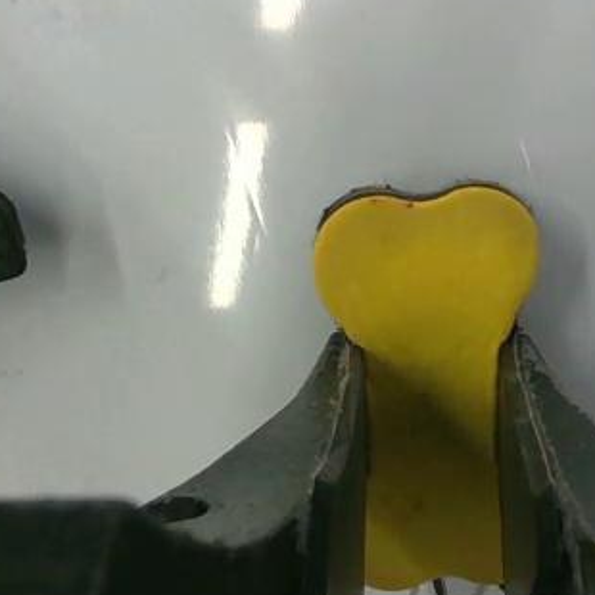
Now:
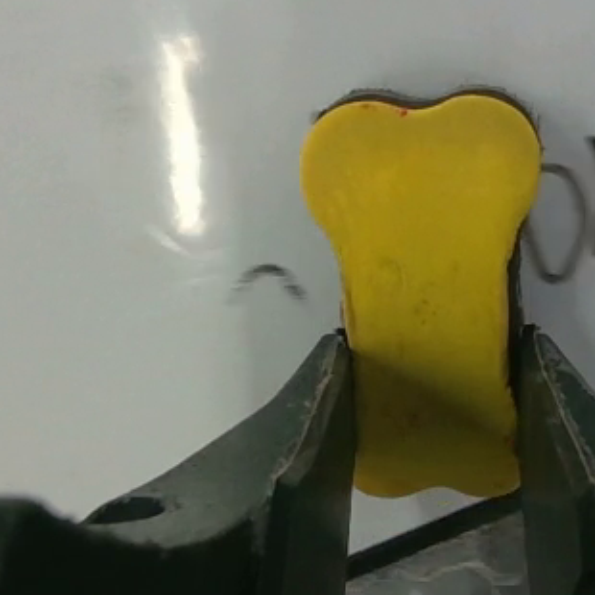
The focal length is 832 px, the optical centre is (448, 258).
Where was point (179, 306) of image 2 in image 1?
hidden
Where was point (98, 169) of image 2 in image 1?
hidden
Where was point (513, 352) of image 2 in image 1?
on the gripper
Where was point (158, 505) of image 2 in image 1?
on the gripper
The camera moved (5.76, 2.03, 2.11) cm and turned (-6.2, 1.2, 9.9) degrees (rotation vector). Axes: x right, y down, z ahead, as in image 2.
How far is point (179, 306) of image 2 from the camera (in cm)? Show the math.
In image 1: hidden, so can't triangulate
Estimated depth ≈ 13.4 cm
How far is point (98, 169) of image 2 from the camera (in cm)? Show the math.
In image 1: hidden, so can't triangulate
Estimated depth ≈ 12.5 cm
